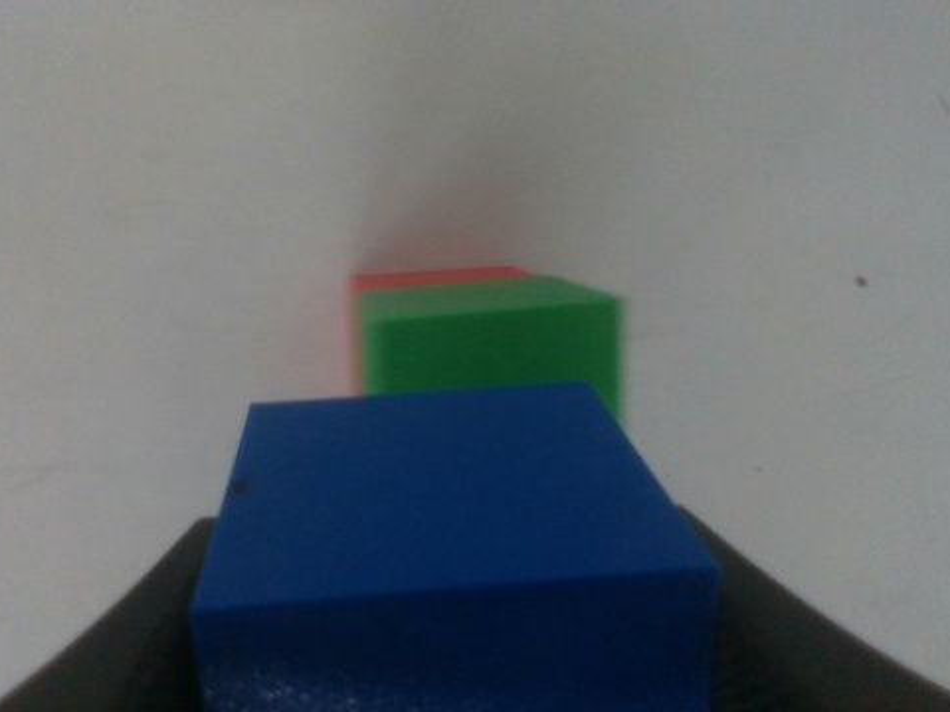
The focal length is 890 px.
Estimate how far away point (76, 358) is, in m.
0.249
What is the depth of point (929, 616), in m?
0.300
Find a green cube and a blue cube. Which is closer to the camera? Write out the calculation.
Green cube: pixel (507, 333), depth ≈ 17.7 cm
Blue cube: pixel (462, 566), depth ≈ 10.1 cm
Compare the depths: 10.1 < 17.7
Closer to the camera: blue cube
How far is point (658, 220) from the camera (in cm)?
26.6
